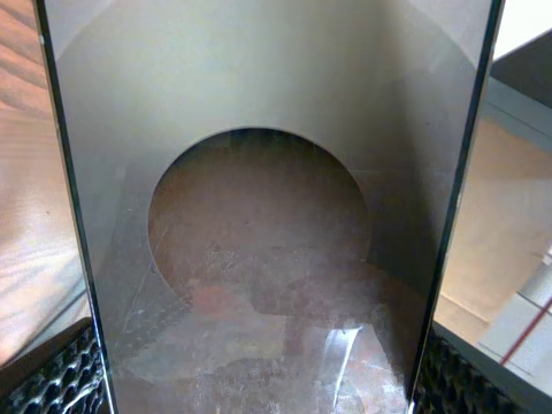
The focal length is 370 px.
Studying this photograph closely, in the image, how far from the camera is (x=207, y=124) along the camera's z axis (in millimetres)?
68

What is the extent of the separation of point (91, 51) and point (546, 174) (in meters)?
1.040

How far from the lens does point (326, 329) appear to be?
0.085m

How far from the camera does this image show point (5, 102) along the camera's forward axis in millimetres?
240

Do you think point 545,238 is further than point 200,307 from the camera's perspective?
Yes

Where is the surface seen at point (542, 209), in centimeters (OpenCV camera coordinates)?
(61.3, 0.7, 87.9)

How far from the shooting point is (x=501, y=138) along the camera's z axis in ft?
2.889

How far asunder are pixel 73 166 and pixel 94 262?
21 mm

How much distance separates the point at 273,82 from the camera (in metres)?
0.066

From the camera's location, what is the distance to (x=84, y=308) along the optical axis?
60.3 centimetres

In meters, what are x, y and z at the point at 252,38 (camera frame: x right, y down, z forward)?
(-0.004, -0.029, 0.063)

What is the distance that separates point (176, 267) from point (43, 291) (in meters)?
0.451

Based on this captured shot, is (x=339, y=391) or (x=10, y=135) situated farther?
(x=10, y=135)

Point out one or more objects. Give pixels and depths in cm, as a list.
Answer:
- phone [258,230]: 7.6 cm

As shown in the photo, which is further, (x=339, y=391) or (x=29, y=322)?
(x=29, y=322)

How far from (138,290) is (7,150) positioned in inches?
10.11

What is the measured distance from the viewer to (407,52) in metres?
0.065

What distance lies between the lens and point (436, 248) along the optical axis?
78 mm
